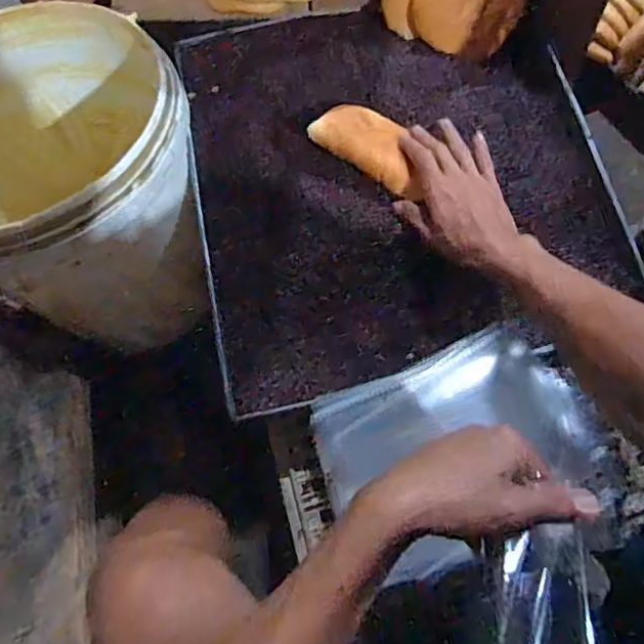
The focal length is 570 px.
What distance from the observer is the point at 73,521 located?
65.9 centimetres

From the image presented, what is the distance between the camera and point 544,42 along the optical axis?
2.074 feet

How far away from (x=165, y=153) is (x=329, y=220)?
18.2 cm

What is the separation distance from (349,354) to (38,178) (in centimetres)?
51.1

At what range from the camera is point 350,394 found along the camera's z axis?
0.588 metres

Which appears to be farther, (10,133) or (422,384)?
(10,133)

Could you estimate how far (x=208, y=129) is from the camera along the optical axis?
0.631 meters

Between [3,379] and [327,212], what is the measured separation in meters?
0.347

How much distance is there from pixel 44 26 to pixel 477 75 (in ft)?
1.647

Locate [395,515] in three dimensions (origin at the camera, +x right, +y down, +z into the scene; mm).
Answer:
(46, 114, 377)

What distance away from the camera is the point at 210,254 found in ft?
2.025

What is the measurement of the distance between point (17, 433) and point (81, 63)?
43.4cm

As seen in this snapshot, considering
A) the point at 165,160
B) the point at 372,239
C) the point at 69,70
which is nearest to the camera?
the point at 165,160

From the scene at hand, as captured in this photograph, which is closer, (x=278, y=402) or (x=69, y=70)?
(x=278, y=402)

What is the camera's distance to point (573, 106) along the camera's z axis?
621 mm

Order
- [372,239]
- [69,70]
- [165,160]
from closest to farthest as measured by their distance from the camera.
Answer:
[165,160], [372,239], [69,70]

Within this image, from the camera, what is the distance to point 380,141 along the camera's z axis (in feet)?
1.842

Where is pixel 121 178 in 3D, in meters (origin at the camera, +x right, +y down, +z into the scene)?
(-0.186, -0.136, 0.525)

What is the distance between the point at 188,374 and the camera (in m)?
0.708

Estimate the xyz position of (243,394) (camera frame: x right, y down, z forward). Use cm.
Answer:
(-8.0, 6.9, 61.6)

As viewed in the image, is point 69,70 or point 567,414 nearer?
point 567,414

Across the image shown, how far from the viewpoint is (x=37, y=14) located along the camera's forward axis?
603 mm

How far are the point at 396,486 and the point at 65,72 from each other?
63.2cm
